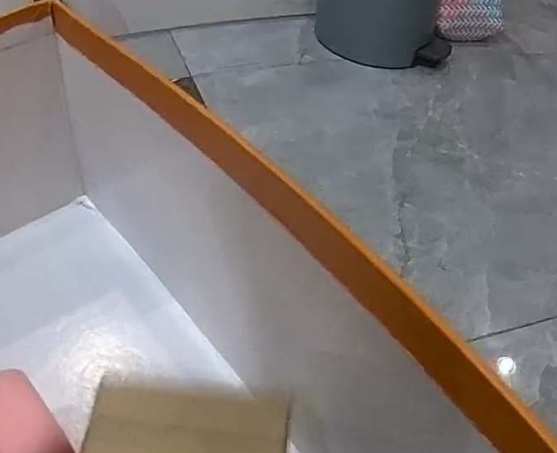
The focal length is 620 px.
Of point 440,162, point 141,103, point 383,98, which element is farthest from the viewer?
point 383,98

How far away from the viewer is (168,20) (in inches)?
48.89

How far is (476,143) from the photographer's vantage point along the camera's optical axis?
1080 millimetres

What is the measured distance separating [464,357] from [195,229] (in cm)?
11.5

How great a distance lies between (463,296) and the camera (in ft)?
2.729

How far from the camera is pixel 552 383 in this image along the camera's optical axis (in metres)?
0.745

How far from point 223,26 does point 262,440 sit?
4.053ft

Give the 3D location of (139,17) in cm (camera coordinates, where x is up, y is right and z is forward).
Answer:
(43.6, -26.8, 121.4)

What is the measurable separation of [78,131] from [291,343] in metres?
0.150

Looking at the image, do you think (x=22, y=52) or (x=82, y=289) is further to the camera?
(x=82, y=289)

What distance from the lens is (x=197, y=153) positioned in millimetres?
193

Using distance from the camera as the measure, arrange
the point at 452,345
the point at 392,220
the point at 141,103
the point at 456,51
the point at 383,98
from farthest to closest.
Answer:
1. the point at 456,51
2. the point at 383,98
3. the point at 392,220
4. the point at 141,103
5. the point at 452,345

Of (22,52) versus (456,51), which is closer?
(22,52)

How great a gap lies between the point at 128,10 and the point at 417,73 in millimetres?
587

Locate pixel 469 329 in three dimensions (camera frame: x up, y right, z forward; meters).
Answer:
(-0.128, 0.254, 0.792)

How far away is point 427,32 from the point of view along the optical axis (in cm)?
121.3

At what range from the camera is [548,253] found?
90.9 cm

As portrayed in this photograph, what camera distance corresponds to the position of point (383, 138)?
1.060 metres

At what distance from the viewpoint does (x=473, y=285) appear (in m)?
0.846

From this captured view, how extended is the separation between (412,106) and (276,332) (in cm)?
100.6

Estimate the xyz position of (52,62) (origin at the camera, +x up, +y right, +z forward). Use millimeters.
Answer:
(73, -94, 253)

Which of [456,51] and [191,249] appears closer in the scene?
[191,249]

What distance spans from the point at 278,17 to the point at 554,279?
2.639 feet
